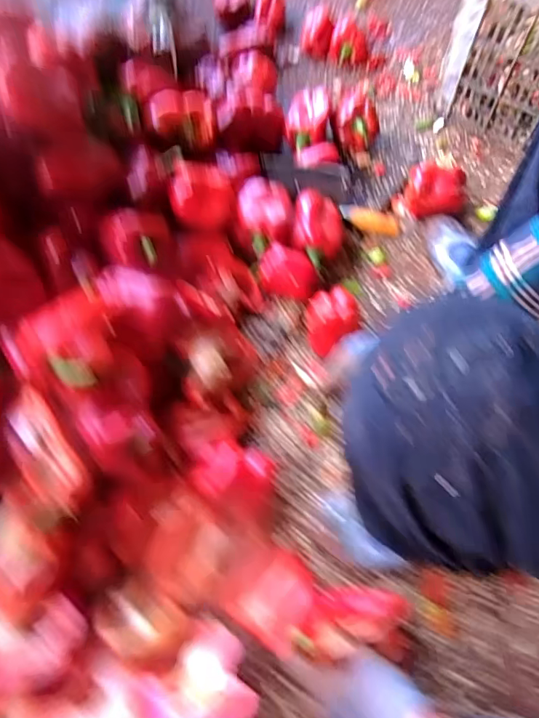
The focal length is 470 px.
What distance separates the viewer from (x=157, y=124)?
2.260ft

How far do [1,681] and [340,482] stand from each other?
41.0cm

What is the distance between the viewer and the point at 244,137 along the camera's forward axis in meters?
0.81

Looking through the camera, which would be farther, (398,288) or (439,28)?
(439,28)

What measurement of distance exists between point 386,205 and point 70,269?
0.54 metres

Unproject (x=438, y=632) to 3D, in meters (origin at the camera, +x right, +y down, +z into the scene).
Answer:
(0.203, 0.317, 0.589)

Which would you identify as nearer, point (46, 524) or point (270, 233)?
point (46, 524)

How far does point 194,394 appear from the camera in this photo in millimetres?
619

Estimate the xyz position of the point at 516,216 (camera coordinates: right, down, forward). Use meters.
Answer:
(0.319, -0.184, 0.559)

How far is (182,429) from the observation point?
612 mm

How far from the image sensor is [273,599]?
590 millimetres

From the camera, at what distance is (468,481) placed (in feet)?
0.67

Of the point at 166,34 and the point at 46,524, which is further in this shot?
the point at 166,34

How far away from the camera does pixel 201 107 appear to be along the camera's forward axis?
0.70 meters

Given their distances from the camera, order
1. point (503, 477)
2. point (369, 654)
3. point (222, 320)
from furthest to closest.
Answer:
point (222, 320) → point (369, 654) → point (503, 477)

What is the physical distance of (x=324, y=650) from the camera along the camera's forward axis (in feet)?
1.81

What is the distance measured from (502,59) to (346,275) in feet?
1.57

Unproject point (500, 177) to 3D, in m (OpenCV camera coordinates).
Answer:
(0.448, -0.354, 0.836)

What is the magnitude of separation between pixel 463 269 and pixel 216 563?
1.740 feet

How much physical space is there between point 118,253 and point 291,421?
339 millimetres

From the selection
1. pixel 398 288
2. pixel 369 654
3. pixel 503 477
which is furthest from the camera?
pixel 398 288

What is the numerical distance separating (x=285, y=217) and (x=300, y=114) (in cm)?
26.2

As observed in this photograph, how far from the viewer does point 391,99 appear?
0.94 metres
